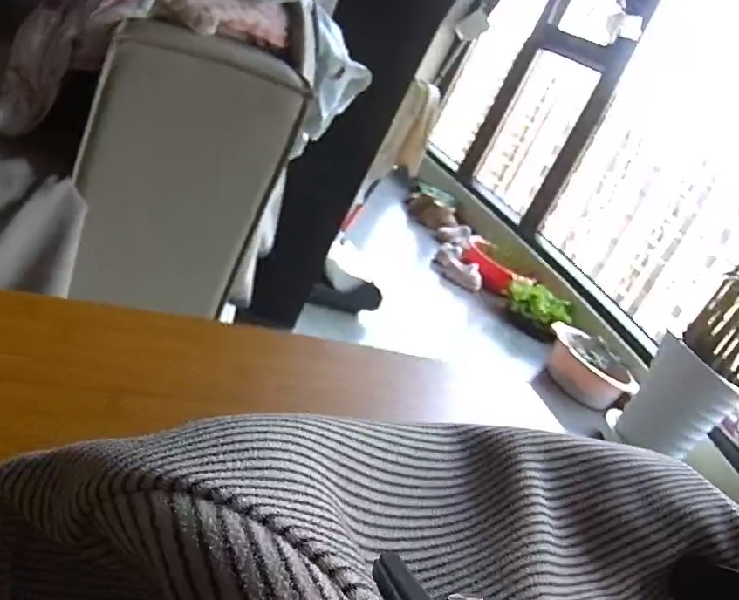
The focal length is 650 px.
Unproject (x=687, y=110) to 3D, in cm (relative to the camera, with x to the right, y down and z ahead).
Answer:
(135.1, -84.8, 247.1)

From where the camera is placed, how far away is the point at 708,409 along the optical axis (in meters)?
1.710

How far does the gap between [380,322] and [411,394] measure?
149.3 centimetres

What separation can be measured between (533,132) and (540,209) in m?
0.478

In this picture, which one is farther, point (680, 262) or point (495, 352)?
point (680, 262)

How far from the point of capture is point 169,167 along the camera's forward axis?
725 mm

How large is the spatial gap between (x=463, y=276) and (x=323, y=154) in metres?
1.374

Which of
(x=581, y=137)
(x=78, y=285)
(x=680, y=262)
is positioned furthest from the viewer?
(x=581, y=137)

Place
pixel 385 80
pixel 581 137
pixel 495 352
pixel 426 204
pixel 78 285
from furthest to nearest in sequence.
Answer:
pixel 426 204 > pixel 581 137 > pixel 495 352 > pixel 385 80 > pixel 78 285

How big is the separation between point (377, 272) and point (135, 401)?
1.993m

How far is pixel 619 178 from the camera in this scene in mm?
2760

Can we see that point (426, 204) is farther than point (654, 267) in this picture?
Yes

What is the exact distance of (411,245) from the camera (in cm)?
279.8

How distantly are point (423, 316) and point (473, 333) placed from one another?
0.204 m

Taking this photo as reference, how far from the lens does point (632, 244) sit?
265.1cm

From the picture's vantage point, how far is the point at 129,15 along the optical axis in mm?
673

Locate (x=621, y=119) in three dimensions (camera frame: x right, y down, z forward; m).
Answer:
(1.162, -0.862, 2.782)

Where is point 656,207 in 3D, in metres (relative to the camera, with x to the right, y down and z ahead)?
(1.211, -0.428, 2.564)

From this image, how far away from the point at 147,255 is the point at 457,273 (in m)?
1.956

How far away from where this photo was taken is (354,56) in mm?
1246

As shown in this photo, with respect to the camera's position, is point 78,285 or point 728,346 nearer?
point 78,285

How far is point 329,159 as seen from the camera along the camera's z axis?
4.439ft

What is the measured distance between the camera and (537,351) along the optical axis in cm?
238.3
